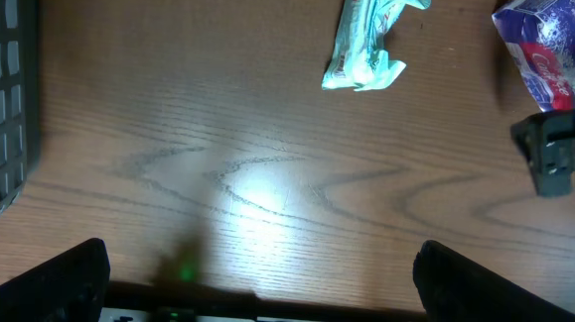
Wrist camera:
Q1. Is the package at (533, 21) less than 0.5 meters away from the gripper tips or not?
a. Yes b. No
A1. a

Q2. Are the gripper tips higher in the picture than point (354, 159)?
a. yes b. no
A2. b

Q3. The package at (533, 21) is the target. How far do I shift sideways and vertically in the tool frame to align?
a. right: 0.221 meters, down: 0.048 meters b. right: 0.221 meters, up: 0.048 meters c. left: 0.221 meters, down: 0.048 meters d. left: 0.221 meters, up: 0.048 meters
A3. b

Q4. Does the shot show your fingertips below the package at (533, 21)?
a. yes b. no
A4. a

